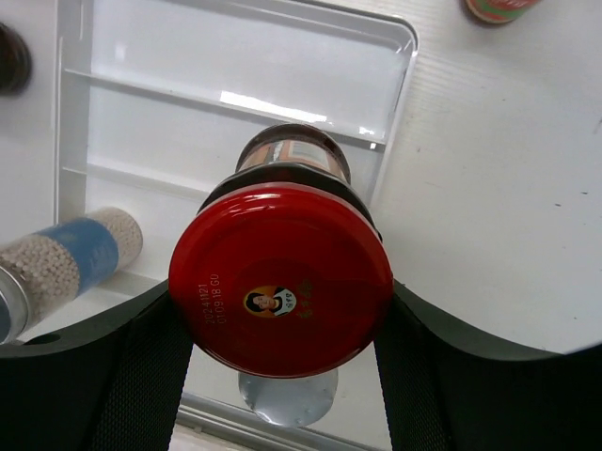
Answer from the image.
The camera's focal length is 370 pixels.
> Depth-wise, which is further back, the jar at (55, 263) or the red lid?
jar
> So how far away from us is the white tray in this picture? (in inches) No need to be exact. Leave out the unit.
12
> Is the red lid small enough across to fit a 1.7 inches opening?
No
